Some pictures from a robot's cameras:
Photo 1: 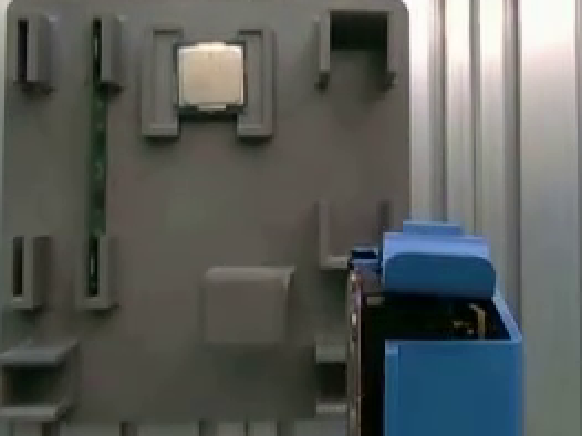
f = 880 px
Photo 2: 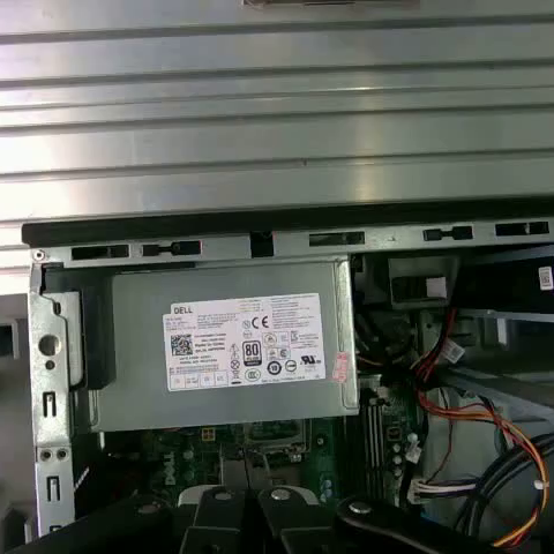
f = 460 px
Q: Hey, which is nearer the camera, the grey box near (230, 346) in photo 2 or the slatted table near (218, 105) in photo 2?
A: The grey box.
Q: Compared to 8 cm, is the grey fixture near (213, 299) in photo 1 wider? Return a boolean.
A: True
